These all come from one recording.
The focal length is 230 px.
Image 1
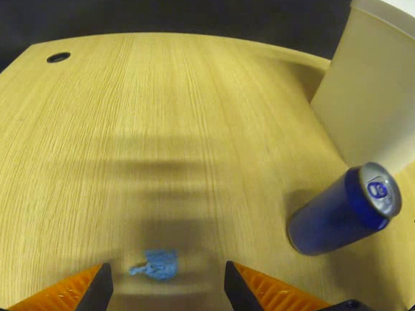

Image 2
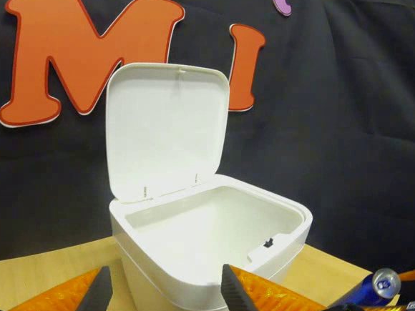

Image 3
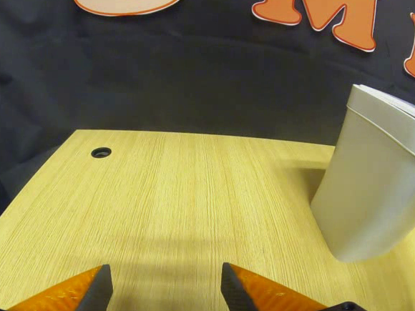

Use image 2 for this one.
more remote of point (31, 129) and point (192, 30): point (192, 30)
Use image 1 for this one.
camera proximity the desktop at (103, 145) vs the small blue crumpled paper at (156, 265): the small blue crumpled paper
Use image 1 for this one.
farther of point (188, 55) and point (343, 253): point (188, 55)
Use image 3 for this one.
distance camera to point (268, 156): 0.48 metres
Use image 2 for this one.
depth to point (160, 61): 0.44 metres
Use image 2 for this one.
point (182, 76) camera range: 0.29 metres
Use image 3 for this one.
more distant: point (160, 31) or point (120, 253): point (160, 31)
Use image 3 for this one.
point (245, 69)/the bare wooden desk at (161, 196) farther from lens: point (245, 69)
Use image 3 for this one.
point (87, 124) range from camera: 0.50 metres
